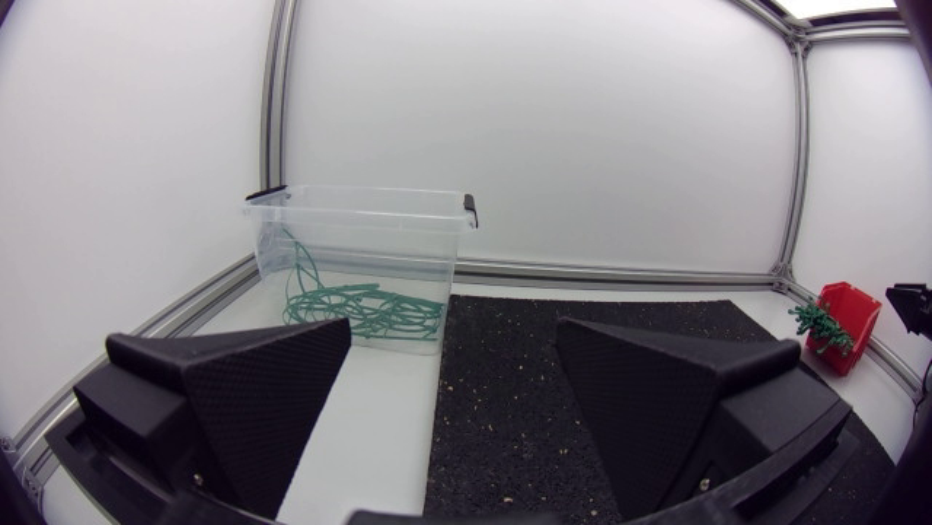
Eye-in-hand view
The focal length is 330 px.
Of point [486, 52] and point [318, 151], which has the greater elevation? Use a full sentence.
Of point [486, 52] and point [318, 151], point [486, 52] is higher.
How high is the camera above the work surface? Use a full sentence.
The camera is 24.2 cm above the work surface.
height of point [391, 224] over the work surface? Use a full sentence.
Point [391, 224] is 16.2 cm above the work surface.
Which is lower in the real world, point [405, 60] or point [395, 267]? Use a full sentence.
The one that's lower is point [395, 267].
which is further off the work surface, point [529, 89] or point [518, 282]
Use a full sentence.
The one that's higher is point [529, 89].
